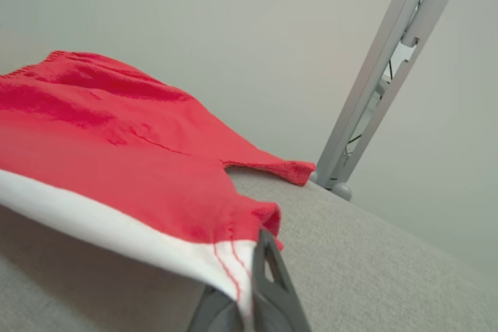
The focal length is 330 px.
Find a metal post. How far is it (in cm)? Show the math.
Location: (385, 66)
Edge pixels: (368, 52), (408, 72)
Apparent size = √((408 - 368)² + (72 - 52)²) = 45 px
Real size ≈ 7.1 cm
Depth = focal length × real size / apparent size = 330 × 7.1 / 45 = 52.1 cm
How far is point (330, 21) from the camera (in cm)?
52.8
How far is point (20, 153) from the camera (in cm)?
20.6
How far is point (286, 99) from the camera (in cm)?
62.2
